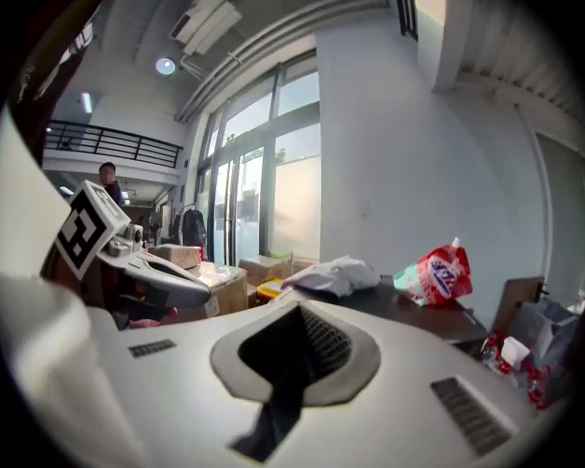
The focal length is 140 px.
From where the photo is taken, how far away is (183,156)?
323.1 centimetres

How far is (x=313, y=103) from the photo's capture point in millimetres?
1474

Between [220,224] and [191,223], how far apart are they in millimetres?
590

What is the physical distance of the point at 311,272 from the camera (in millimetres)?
502

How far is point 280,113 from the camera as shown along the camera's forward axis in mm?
1821

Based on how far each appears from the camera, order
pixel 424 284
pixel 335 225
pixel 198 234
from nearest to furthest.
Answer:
pixel 424 284, pixel 335 225, pixel 198 234

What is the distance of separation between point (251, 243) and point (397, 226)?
191.9 centimetres

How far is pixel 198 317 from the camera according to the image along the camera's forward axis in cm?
50.3

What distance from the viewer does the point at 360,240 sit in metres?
1.05

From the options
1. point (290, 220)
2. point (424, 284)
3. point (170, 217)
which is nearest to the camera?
point (424, 284)

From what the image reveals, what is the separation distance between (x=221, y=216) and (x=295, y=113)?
2190mm

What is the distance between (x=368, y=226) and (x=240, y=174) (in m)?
2.25

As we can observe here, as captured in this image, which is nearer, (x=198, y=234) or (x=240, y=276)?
(x=240, y=276)

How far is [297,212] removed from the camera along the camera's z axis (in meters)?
1.75

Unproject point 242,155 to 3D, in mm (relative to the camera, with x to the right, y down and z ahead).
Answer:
(-923, -1421, 2301)

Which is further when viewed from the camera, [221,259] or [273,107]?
[221,259]

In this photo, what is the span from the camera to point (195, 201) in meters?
3.26

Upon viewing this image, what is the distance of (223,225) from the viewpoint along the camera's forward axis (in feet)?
8.27

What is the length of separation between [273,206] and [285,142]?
0.96m

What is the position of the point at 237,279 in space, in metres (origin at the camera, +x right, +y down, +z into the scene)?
(-0.314, 0.258, 0.752)

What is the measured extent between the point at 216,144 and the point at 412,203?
3716 millimetres

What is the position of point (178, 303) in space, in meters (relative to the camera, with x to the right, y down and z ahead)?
(-0.122, 0.074, 0.119)
